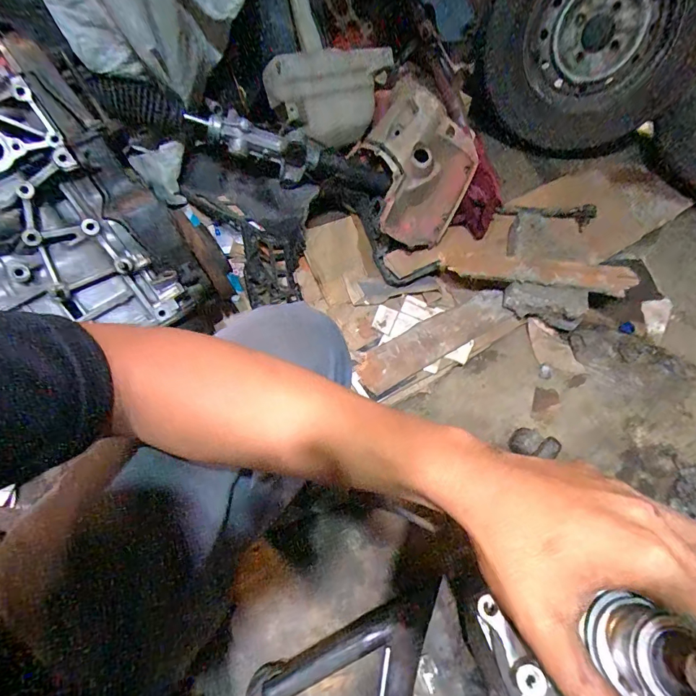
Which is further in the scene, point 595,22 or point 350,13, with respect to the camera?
point 595,22

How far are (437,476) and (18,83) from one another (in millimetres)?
679

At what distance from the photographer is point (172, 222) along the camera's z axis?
656mm

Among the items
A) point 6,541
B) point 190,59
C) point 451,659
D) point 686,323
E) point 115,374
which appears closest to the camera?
point 115,374

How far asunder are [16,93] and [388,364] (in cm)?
69.3

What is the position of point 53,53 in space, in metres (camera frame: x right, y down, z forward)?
(-0.384, -0.384, 0.532)

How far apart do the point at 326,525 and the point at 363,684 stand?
232 mm

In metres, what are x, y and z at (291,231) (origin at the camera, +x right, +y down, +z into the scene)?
(-0.124, -0.255, 0.893)

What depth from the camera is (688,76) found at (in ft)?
3.44

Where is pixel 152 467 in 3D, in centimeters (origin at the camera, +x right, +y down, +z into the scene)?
(-20.3, 12.4, 42.3)

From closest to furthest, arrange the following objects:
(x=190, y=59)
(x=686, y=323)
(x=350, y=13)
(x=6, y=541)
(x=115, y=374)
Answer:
(x=115, y=374)
(x=6, y=541)
(x=350, y=13)
(x=190, y=59)
(x=686, y=323)

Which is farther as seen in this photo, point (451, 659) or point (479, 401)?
point (479, 401)

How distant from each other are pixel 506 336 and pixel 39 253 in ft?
2.86

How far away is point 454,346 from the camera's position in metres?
0.87

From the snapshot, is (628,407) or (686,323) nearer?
(628,407)

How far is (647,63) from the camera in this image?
1057mm

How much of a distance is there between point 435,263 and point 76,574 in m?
0.85

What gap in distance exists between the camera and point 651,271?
1.02 m

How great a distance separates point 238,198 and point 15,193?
0.53 m

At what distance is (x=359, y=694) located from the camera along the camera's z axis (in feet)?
2.01

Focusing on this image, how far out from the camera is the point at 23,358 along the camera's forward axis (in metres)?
0.33

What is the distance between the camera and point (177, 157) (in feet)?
2.87

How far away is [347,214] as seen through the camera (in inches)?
39.44
